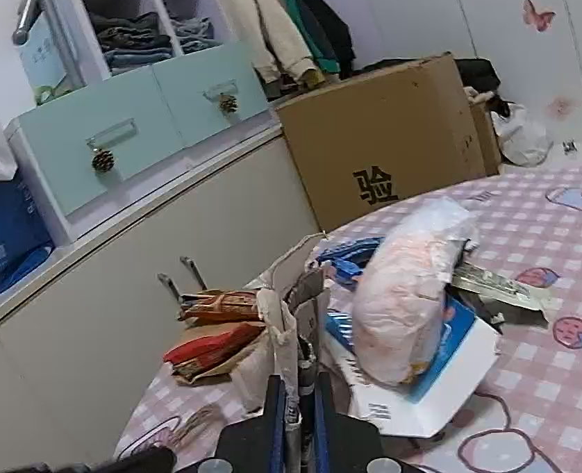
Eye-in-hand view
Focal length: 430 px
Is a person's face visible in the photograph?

No, no person's face is visible in the photograph.

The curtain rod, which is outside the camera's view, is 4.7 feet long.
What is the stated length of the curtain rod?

The stated length of the curtain rod is 4.7 feet.

What distance is the crumpled white plastic bag at x=407, y=308 from the camera at? I need it in mm. Roughly is fine. Say it as you would aloud.

one hundred eighty-five millimetres

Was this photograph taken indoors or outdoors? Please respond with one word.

Indoors

If I'm looking through this camera, how far away is the spot at x=433, y=28? I need it in mm. Roughly is fine. Say it as you would aloud.

one thousand four hundred forty-seven millimetres

For this image, is the spot at x=78, y=196 less than 1100 millimetres away from the camera? Answer yes or no.

yes

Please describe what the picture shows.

The picture shows a gripper in front of assorted packages and a plastic bag on a checked, patterned cloth, with a large cardboard box, pale blue drawers and clothing in the background.

From where the camera sits, does the spot at x=298, y=296 lie nearer than the spot at x=303, y=424? Answer yes or no.

no

